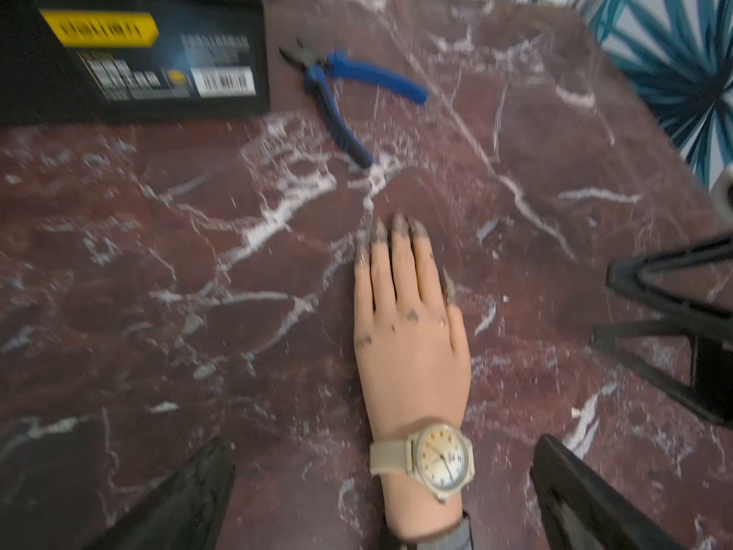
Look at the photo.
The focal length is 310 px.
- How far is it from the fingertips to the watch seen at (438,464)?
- 9 centimeters
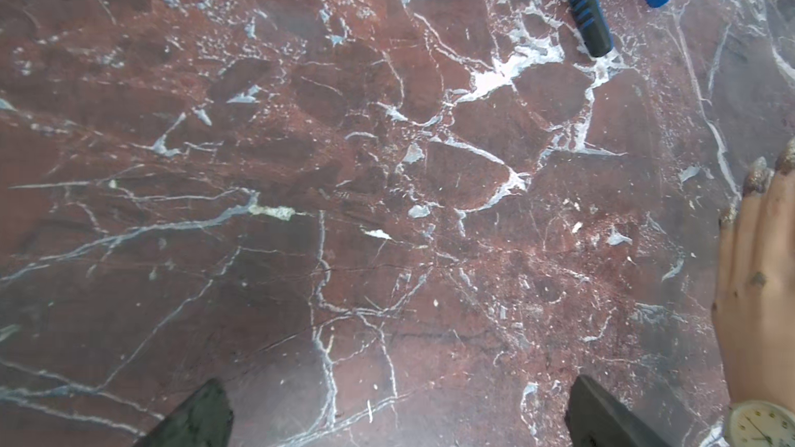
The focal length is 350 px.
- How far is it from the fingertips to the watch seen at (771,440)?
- 22 centimeters
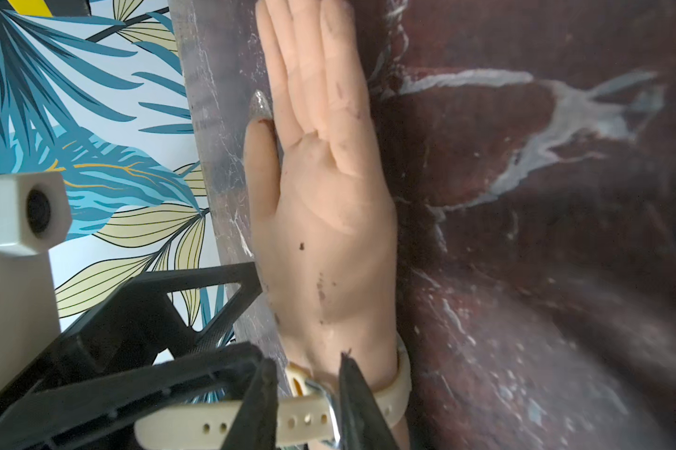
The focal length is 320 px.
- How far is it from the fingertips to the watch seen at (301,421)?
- 3 centimeters
